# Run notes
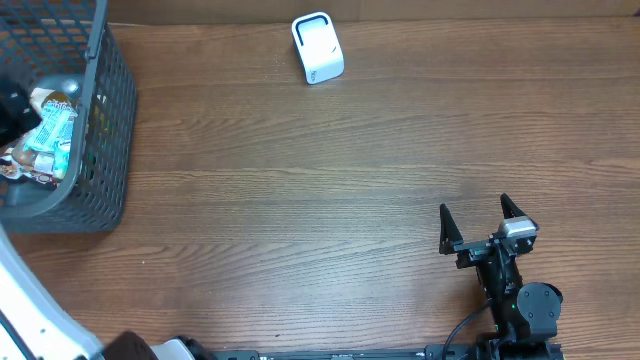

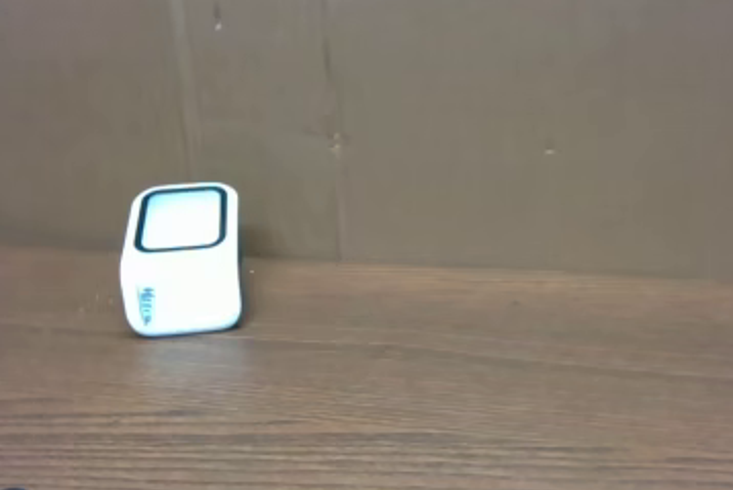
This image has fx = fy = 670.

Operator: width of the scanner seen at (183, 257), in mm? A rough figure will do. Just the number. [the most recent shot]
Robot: 92
